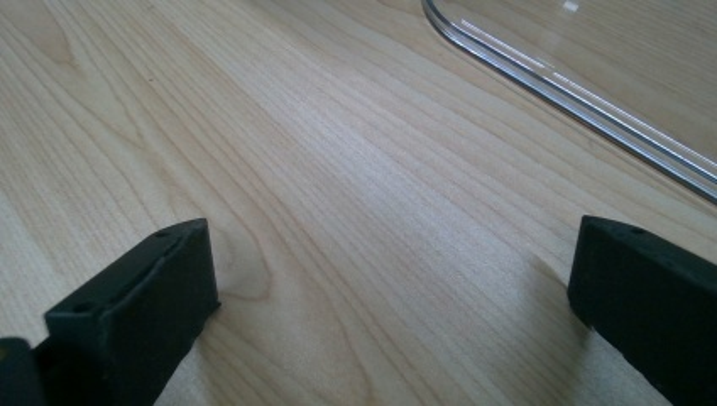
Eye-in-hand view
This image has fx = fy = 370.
### Give me the range from the camera to pixel [557, 127].
(A) 3 cm
(B) 12 cm
(C) 6 cm
(B) 12 cm

### Give me the range from the camera to pixel [523, 357].
(A) 9 cm
(B) 15 cm
(A) 9 cm

### Give me the range from the camera to pixel [308, 198].
(A) 11 cm
(B) 6 cm
(C) 21 cm
(D) 40 cm
(A) 11 cm

### Give me the range from the camera to pixel [54, 244].
(A) 6 cm
(B) 10 cm
(B) 10 cm

### Give me the range from the camera to pixel [467, 46].
(A) 42 cm
(B) 8 cm
(C) 14 cm
(D) 24 cm
(C) 14 cm

### Give me the range from the camera to pixel [34, 131].
(A) 20 cm
(B) 12 cm
(B) 12 cm

### How far is pixel [367, 154] from me, looking through this camera?
(A) 25 cm
(B) 5 cm
(C) 2 cm
(D) 12 cm
(D) 12 cm

